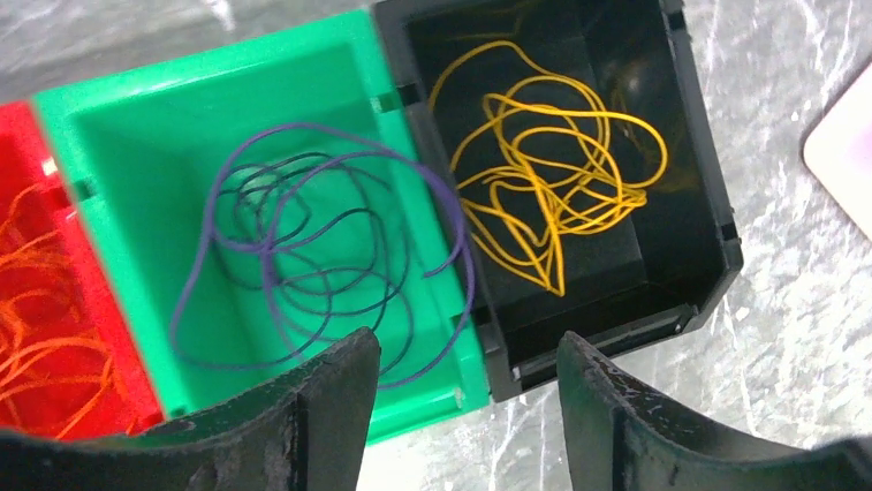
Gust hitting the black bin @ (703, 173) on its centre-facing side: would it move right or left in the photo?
Right.
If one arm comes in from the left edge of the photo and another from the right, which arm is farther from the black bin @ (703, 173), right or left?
Left.
